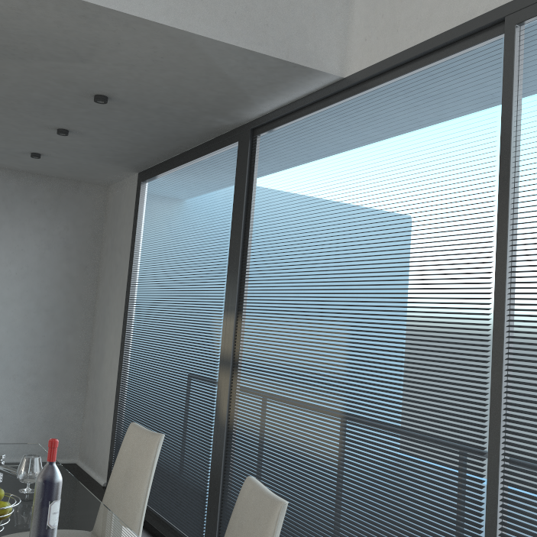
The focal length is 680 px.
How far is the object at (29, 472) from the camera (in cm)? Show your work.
Edge pixels: (34, 455), (21, 493)
Real size ≈ 15.8 cm
Apparent size = √((34 - 21)² + (493 - 455)²) = 40 px
Distance = focal length × real size / apparent size = 680 × 15.8 / 40 = 268.6 cm
